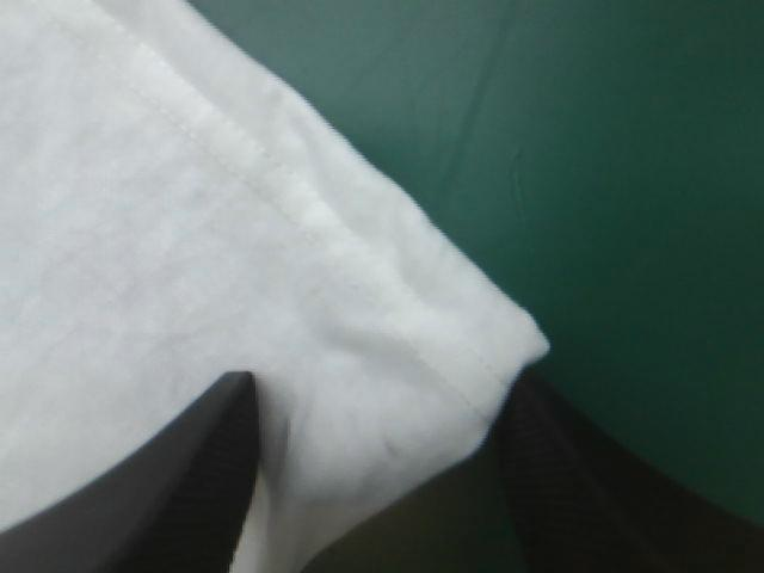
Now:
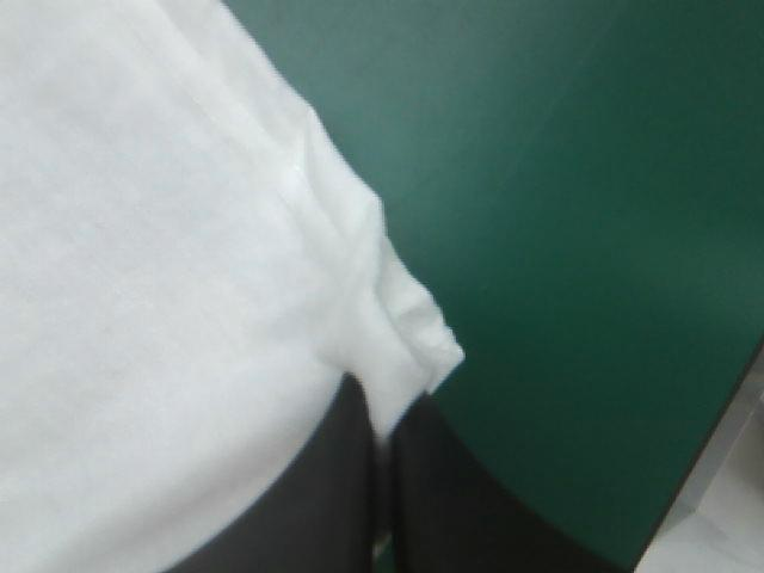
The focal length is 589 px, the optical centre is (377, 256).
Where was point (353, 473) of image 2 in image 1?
on the gripper
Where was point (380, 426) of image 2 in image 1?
moved
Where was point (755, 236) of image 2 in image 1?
out of view
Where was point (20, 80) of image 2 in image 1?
out of view
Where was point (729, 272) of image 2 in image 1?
out of view
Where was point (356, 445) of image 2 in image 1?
on the gripper
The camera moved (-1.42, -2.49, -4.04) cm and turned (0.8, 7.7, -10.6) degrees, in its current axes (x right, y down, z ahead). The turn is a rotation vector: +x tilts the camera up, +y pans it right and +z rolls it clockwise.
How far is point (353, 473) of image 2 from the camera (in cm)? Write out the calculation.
In image 1: it moves with the camera, so can't triangulate
Depth ~ 8.0 cm
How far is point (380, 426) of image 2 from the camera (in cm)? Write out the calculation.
In image 1: it moved, so can't triangulate
Depth ~ 10.0 cm
